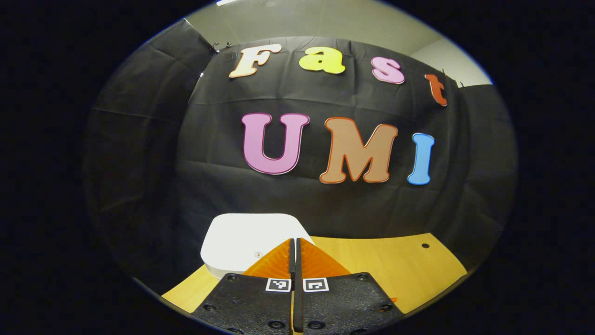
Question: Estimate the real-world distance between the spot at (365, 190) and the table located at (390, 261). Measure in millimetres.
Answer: 385

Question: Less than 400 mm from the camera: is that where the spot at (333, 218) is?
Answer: No.

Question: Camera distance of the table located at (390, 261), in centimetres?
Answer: 40.1

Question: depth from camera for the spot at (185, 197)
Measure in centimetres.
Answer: 69.5

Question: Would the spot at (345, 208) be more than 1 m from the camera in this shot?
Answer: No.

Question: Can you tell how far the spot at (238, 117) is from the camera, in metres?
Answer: 0.598

